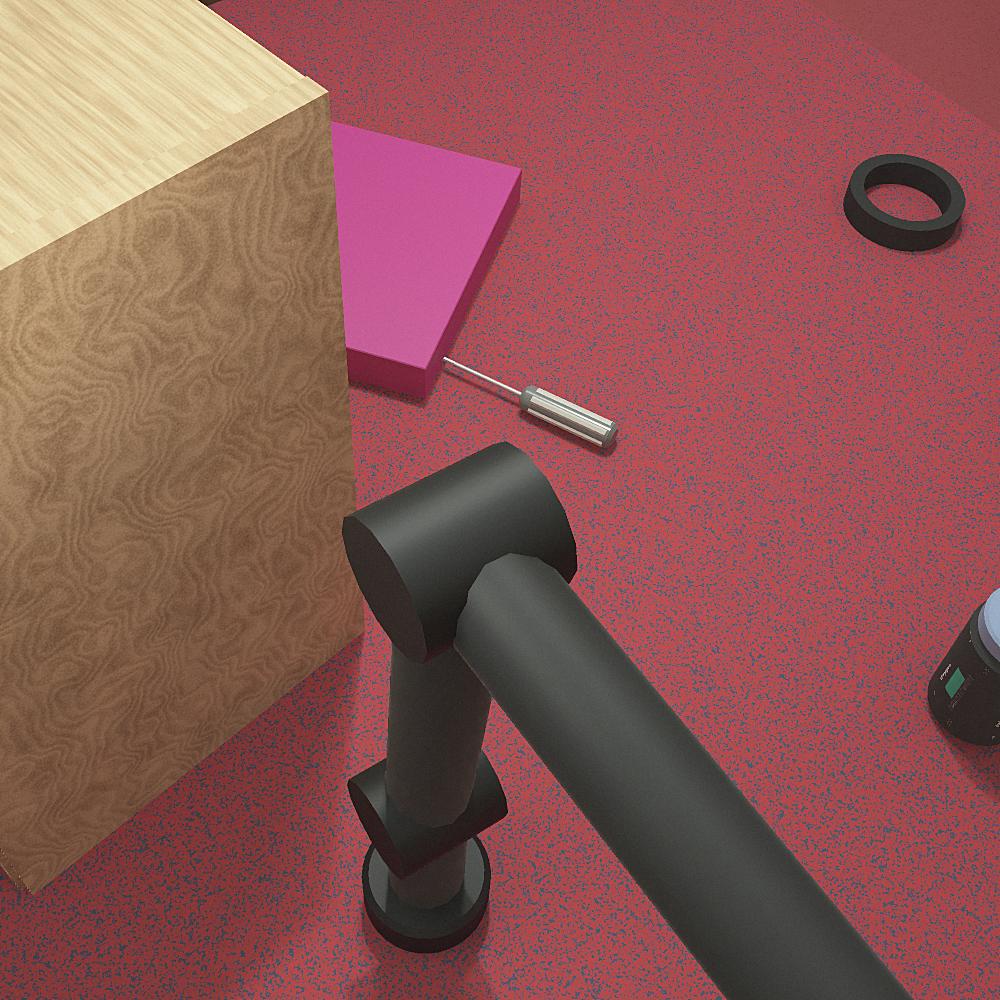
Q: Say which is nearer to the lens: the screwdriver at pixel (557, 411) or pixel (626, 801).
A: Pixel (626, 801).
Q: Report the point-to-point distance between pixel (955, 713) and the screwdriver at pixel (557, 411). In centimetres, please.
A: 35.0 centimeters.
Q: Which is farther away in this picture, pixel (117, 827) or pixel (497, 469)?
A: Pixel (117, 827).
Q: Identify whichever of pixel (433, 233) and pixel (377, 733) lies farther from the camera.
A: Pixel (433, 233).
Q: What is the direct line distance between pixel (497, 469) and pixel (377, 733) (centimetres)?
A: 43.3 centimeters.
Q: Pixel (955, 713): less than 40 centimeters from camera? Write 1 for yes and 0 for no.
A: 0
